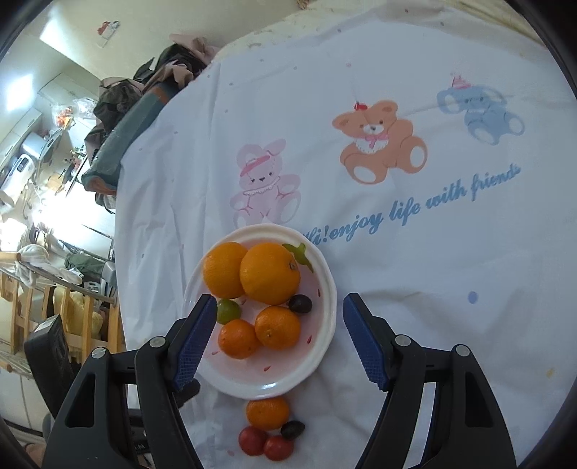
**How wide is the orange at <269, 269> where the fingers would close on it?**
About 5.8 centimeters

**how far away is the white cartoon-printed cloth from the camera in this shot**
About 19.3 centimeters

